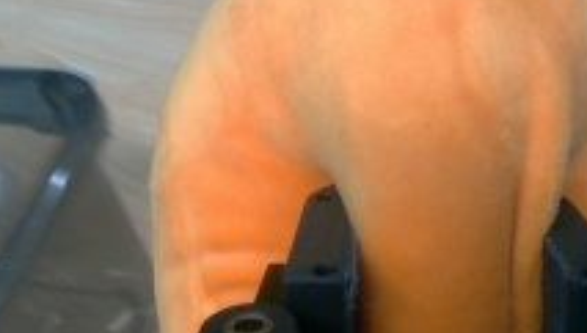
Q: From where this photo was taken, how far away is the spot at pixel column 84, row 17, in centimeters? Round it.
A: 52
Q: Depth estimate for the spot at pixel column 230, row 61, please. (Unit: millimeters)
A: 103
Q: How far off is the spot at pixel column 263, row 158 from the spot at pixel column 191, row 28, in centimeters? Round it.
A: 39
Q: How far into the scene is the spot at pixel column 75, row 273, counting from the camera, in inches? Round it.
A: 14
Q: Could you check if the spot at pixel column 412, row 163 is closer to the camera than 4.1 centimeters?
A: no
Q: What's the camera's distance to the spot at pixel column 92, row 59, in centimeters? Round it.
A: 48
